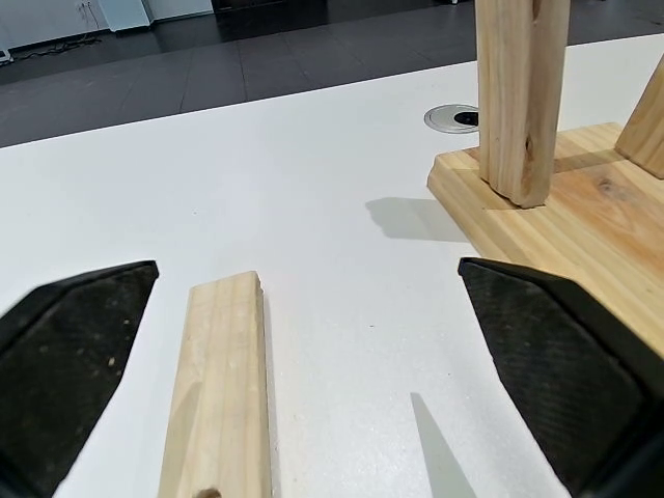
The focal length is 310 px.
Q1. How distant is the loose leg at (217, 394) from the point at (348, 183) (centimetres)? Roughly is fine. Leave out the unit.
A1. 20

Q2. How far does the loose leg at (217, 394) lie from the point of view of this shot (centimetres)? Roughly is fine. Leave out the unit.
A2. 13

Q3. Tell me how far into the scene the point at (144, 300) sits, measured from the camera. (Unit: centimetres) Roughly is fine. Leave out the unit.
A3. 9

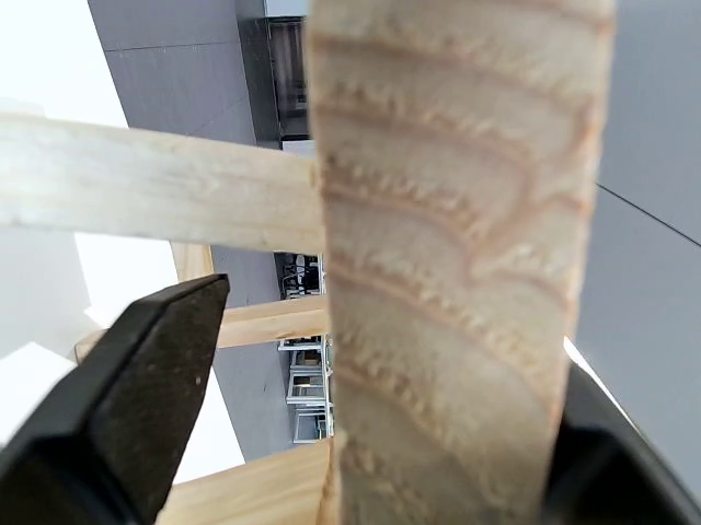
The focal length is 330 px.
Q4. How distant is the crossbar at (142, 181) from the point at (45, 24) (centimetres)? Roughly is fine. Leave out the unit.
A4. 25

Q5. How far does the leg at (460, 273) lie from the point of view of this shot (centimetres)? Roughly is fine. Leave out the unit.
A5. 4

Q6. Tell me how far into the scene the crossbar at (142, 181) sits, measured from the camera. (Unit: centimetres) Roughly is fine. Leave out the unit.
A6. 7

